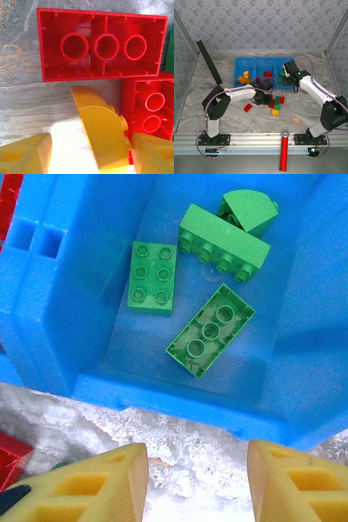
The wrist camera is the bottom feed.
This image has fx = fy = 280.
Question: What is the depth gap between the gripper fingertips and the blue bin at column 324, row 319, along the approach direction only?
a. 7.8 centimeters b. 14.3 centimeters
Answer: a

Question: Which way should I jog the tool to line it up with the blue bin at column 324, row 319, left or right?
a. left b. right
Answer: b

